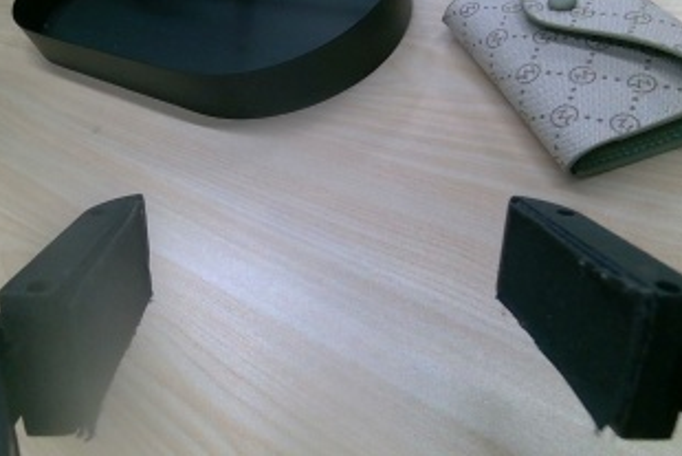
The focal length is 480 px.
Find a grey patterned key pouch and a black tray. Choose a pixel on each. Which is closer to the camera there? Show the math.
Grey patterned key pouch: at (619, 87), depth ≈ 16.6 cm
Black tray: at (238, 20), depth ≈ 29.4 cm
Depths: 16.6 < 29.4
Closer to the camera: grey patterned key pouch
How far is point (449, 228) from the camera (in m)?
0.174
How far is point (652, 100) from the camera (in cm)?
16.0
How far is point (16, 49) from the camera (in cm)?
36.1
